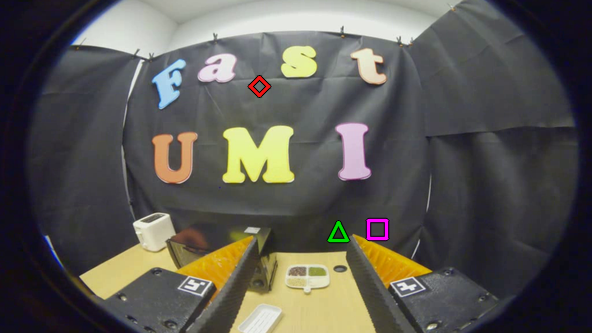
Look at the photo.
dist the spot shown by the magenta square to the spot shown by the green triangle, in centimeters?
20.7 cm

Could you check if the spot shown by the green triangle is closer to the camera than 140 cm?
yes

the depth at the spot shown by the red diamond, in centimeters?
87.6 cm

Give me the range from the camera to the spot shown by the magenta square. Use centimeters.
83.2 cm

